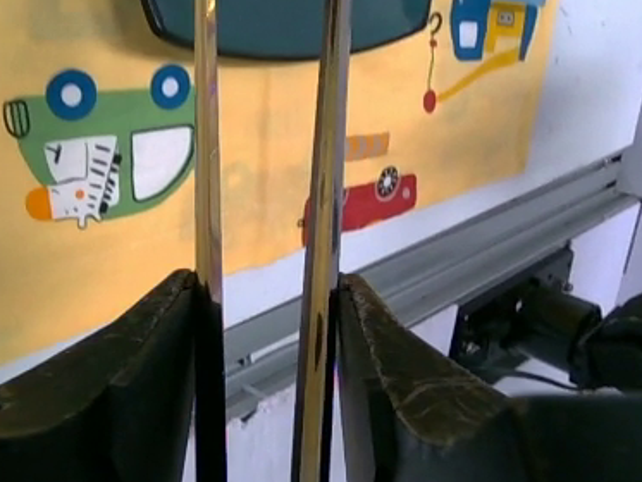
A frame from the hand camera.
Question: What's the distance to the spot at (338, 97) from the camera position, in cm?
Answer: 15.3cm

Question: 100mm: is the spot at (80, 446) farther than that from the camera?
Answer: no

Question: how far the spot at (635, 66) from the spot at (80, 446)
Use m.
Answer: 0.698m

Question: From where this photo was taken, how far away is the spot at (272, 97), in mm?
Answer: 305mm

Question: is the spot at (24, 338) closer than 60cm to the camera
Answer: yes

